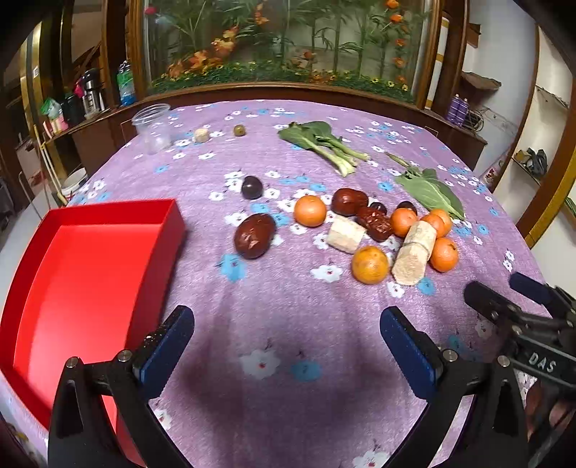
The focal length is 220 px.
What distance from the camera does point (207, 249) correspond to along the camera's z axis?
202mm

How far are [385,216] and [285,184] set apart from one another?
130 millimetres

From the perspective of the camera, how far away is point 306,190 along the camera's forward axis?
26.9cm

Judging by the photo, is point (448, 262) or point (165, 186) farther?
point (165, 186)

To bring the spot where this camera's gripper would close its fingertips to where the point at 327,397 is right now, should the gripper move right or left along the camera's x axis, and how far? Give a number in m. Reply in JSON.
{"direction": "right", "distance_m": 0.027}

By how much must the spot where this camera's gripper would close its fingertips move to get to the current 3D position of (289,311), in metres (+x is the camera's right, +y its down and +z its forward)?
(0.002, 0.019, 0.036)

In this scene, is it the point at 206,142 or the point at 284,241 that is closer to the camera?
the point at 284,241

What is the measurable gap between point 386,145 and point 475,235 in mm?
273

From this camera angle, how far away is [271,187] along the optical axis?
27.2 cm

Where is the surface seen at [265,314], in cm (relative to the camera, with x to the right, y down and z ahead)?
(-1.7, 5.5, 16.3)

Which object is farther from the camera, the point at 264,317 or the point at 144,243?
the point at 144,243

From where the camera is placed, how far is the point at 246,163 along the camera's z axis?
313mm

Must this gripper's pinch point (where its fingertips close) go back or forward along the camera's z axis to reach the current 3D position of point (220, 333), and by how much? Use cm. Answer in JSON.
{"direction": "forward", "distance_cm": 1.9}

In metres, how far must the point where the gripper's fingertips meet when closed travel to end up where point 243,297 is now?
0.055

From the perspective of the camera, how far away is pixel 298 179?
0.951 feet

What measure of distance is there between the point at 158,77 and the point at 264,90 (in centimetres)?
72.4

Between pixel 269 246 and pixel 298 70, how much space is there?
128.9 cm

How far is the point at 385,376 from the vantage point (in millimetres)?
131

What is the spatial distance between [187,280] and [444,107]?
1.761 metres

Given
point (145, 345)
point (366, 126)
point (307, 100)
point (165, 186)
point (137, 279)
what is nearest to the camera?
point (145, 345)

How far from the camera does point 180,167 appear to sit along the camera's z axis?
0.306 metres

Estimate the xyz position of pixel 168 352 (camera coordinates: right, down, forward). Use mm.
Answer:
(-49, 46, 74)

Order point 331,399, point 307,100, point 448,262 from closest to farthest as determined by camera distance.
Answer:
point 331,399
point 448,262
point 307,100

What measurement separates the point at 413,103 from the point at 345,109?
0.970 metres

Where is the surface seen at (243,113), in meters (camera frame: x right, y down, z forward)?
(-0.115, -0.335, 0.494)

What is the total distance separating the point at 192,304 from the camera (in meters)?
0.163

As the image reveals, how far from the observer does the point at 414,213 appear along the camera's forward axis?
0.727 feet
